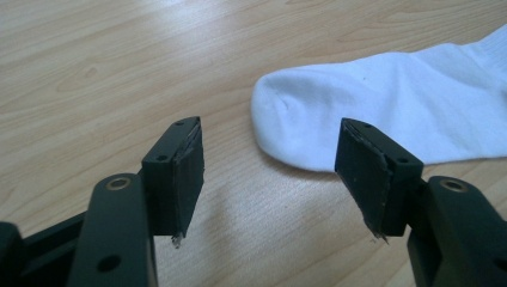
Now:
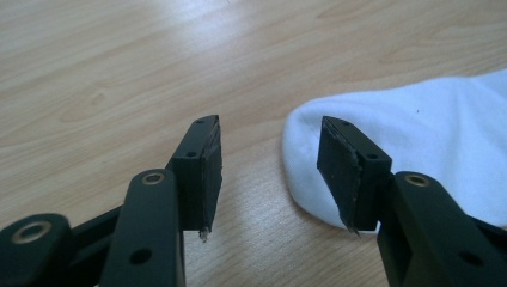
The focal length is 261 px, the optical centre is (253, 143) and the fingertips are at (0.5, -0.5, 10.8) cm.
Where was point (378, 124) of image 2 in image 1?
[329, 87]
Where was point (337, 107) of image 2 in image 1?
[298, 75]
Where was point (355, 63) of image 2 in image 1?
[317, 42]
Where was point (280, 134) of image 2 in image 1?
[250, 99]
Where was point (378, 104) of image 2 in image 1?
[332, 73]
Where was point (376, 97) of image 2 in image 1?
[331, 68]
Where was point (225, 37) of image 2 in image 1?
[205, 20]
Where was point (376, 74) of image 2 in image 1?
[334, 51]
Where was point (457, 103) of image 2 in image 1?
[397, 73]
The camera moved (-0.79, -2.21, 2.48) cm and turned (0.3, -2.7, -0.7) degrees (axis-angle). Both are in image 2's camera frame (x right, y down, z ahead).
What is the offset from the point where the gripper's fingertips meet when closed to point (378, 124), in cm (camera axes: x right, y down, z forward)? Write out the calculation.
In image 1: (329, 87)
Lens distortion: small
Corrected for the turn = (329, 87) rotated by (-0.3, 2.7, 0.7) degrees = (343, 89)
Disparity in x = 343 - 378 = -35 px
Pixels from centre = 343 - 253 = 90 px
Depth = (focal length × move right - pixels from centre × move ahead) / disparity = (261 × (-0.79) - 90 × 2.48) / (-35) = (-206.19 - 223.2) / (-35) = -429.39 / (-35) = 12.3 cm
Right of the camera = (x - centre x) × depth / focal length = (378 - 253) × 12.3 / 261 = 5.9 cm
Down from the camera = (y - centre y) × depth / focal length = (124 - 143) × 12.3 / 261 = -0.9 cm
From the fingertips = (right, down, depth) - fingertips = (5.9, -0.9, 12.3) - (0.5, -0.5, 10.8) = (5.4, -0.4, 1.5) cm
If I closed now, would that point be between the fingertips? no
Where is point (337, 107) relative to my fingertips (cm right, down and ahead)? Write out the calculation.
In image 1: (298, 75)
Lens distortion: small
Corrected for the turn = (298, 75) rotated by (-0.3, 2.7, 0.7) degrees = (312, 76)
Disparity in y = 76 - 107 = -31 px
Pixels from centre = 76 - 143 = -67 px
Depth = (focal length × move down - pixels from centre × move ahead) / disparity = (261 × (-2.21) - (-67) × 2.48) / (-31) = (-576.81 - (-166.16)) / (-31) = -410.65 / (-31) = 13.2 cm
Right of the camera = (x - centre x) × depth / focal length = (337 - 253) × 13.2 / 261 = 4.2 cm
Down from the camera = (y - centre y) × depth / focal length = (107 - 143) × 13.2 / 261 = -1.8 cm
From the fingertips = (right, down, depth) - fingertips = (4.2, -1.8, 13.2) - (0.5, -0.5, 10.8) = (3.7, -1.3, 2.4) cm
If I closed now, would that point be between the fingertips? no
